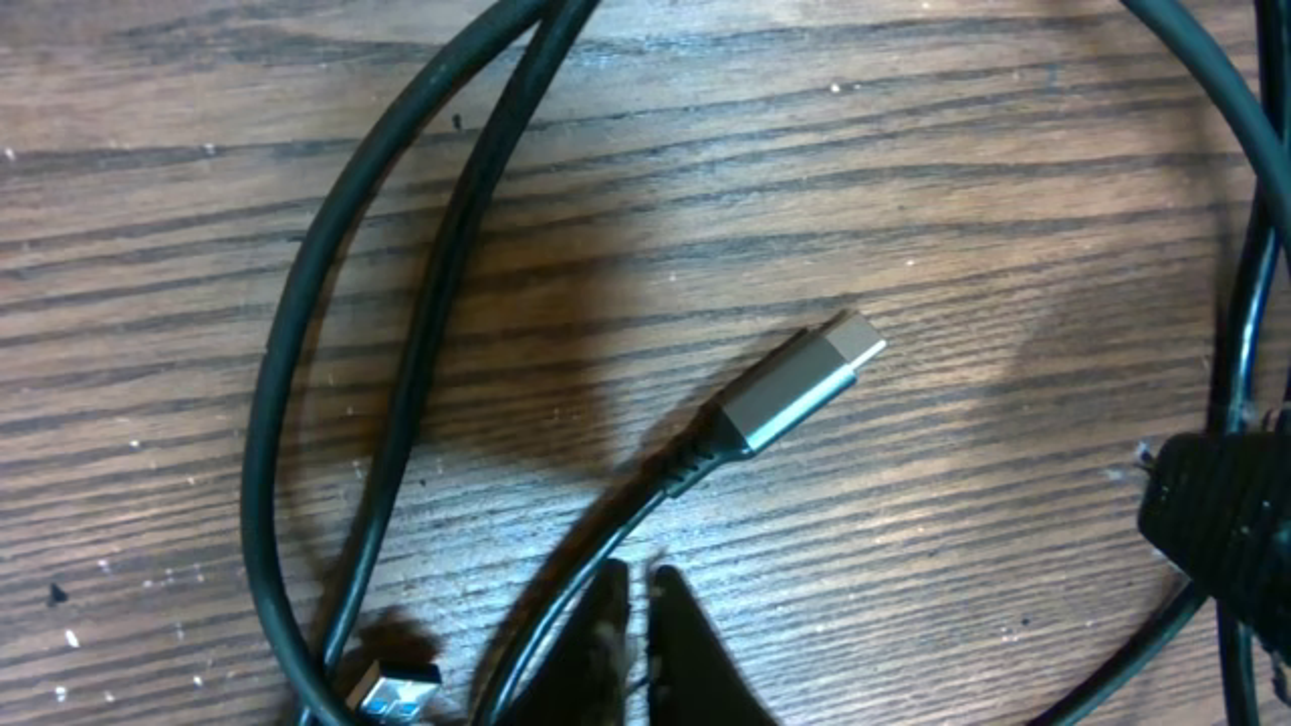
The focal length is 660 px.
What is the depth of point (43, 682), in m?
0.106
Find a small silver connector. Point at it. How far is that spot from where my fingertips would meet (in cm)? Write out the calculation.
Where the fingertips would meet: at (641, 596), depth ≈ 9.5 cm
Small silver connector: at (803, 374), depth ≈ 10.6 cm
Forward = object depth − fingertip depth = 10.6 − 9.5 = 1.1 cm
Right of the fingertips ≈ 2.6 cm
Down from the fingertips ≈ -3.2 cm
Total distance = √(forward² + right² + down²) = √(1.1² + 2.6² + (-3.2)²) = 4.3 cm
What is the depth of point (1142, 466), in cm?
13.2
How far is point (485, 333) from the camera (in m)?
0.103
